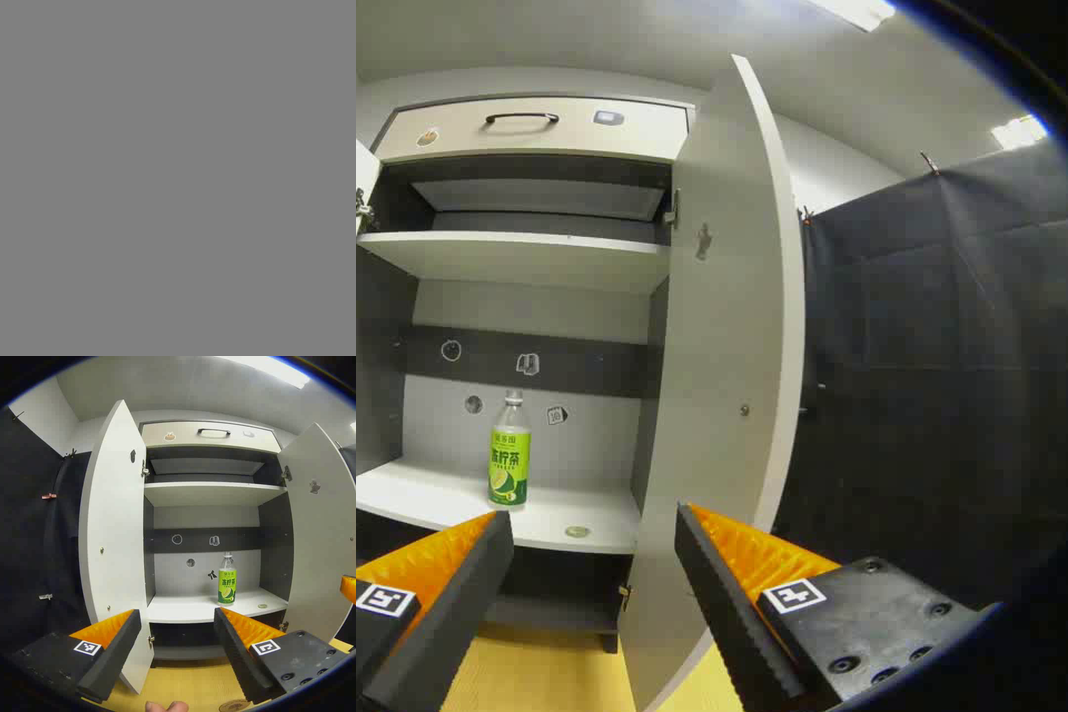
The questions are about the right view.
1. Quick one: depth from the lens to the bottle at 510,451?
42.9 centimetres
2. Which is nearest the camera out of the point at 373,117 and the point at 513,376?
The point at 513,376
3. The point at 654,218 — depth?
65.9 centimetres
